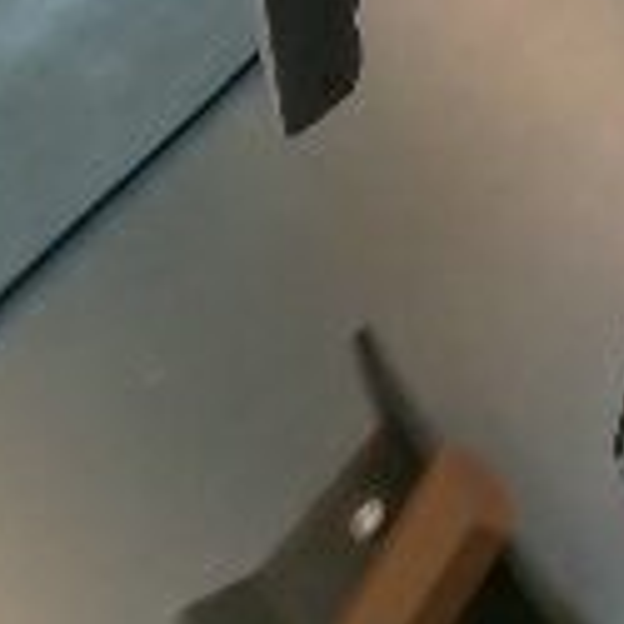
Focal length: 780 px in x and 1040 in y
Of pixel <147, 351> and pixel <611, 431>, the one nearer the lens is pixel <611, 431>.
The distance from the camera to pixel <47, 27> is 40.0cm.
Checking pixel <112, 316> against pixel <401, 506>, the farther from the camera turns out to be pixel <112, 316>.
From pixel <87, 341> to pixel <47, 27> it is 11.4cm.
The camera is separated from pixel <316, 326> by 37.1cm.
